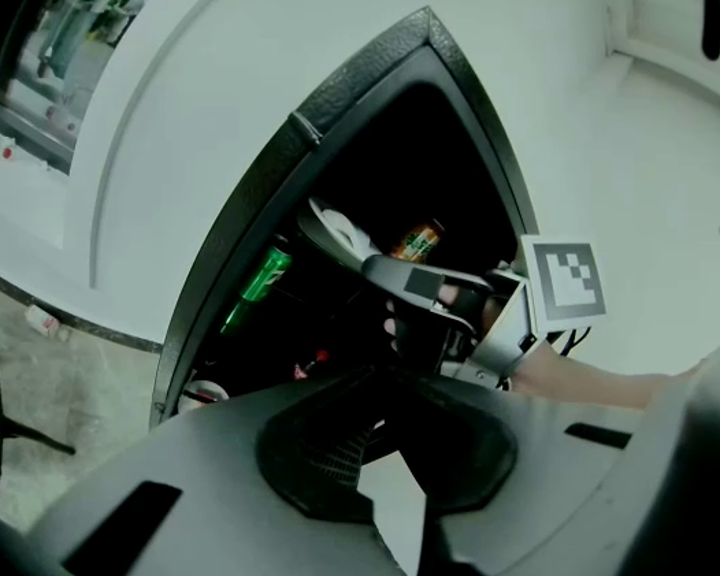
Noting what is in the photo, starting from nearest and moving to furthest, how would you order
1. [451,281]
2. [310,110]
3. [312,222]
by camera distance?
[310,110]
[451,281]
[312,222]

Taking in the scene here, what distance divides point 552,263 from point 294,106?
18.4 centimetres

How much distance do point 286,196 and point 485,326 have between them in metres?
0.154

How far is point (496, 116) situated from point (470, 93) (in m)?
0.028

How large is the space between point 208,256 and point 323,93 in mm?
122

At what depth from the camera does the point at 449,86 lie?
0.281 ft

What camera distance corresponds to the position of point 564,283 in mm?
95

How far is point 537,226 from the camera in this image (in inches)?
6.67

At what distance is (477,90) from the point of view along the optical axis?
0.289 feet

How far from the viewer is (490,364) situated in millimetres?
112

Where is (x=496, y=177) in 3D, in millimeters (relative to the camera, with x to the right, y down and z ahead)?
(107, -86, 129)

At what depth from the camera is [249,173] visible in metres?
0.099

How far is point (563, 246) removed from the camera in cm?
10.0

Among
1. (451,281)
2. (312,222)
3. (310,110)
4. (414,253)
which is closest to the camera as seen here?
(310,110)

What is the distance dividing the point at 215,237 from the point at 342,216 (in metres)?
0.159

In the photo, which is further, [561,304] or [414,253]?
[414,253]

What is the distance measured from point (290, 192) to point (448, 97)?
11.5 centimetres

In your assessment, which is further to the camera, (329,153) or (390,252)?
(390,252)

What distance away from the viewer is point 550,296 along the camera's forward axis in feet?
0.318

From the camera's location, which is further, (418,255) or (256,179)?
(418,255)

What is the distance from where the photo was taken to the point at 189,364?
0.576 feet

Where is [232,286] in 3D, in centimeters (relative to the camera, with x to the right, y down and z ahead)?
(-9.3, 0.0, 13.9)

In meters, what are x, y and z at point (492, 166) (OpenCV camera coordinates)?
(0.100, -0.091, 0.123)
